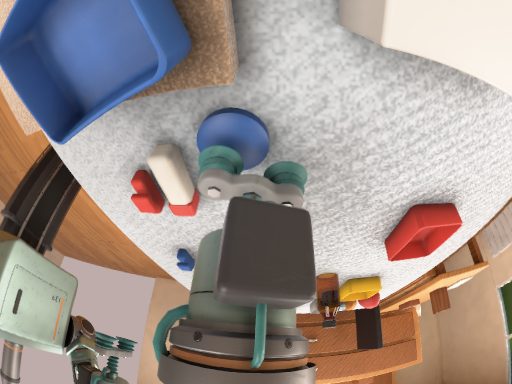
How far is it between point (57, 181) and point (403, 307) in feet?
9.14

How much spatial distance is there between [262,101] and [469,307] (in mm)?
4481

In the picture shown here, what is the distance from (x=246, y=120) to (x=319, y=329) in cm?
261.7

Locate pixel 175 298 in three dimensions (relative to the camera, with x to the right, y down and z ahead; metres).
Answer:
(-1.550, 2.050, 3.619)

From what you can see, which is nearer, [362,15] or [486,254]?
[362,15]

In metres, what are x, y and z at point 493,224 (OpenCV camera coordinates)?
(3.417, 0.468, 1.717)

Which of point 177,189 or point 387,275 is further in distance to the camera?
point 387,275

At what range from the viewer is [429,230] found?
25.6 cm

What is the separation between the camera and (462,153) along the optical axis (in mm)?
147

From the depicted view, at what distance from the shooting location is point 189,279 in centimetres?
48.7

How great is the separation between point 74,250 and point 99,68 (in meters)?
5.56

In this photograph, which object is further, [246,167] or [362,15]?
[246,167]

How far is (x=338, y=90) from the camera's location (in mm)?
127

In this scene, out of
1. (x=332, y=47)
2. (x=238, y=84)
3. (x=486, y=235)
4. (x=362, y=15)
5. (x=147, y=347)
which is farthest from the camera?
(x=147, y=347)

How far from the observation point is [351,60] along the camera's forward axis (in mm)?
109

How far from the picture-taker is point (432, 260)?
1.210 ft

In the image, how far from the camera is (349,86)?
4.85 inches

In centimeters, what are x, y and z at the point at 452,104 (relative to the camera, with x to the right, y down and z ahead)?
(16.0, -7.1, 11.4)

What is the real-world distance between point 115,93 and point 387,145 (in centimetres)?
20.0

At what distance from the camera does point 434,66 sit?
0.316ft

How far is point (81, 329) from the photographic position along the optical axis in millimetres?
429

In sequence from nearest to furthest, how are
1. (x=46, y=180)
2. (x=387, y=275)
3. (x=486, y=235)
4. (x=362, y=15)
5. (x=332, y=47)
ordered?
(x=362, y=15)
(x=332, y=47)
(x=387, y=275)
(x=46, y=180)
(x=486, y=235)

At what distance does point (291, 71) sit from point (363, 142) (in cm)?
8.3
